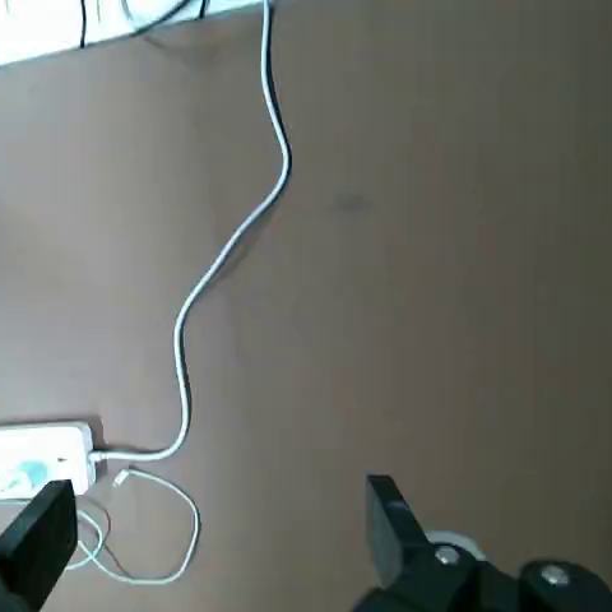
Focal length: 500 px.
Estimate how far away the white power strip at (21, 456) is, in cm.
65.5
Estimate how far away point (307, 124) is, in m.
0.607
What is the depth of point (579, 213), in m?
0.588
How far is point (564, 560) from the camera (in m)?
0.608
